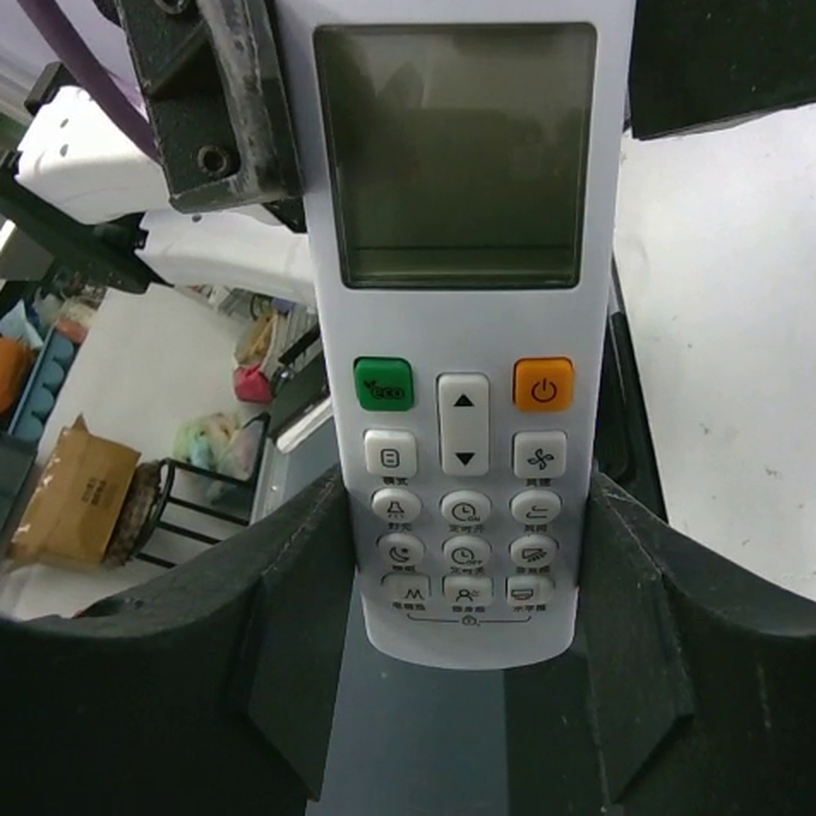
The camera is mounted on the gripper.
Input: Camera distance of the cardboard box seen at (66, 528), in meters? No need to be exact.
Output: That's 1.86 m.
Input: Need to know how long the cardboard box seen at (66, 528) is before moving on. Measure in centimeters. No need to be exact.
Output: It measures roughly 37 cm.
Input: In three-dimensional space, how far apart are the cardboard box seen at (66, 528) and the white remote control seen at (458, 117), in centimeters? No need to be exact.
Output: They're about 215 cm apart.
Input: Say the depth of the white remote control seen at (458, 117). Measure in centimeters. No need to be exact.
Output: Roughly 9 cm.
